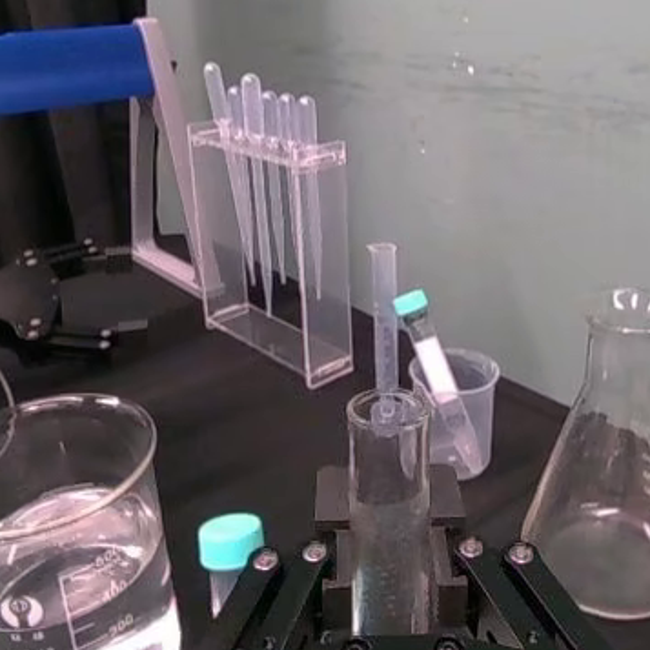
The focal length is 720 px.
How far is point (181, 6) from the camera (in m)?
1.41
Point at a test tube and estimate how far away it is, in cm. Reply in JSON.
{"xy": [386, 452], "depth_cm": 14.7}
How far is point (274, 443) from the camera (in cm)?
50.1
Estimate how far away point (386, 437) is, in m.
0.15
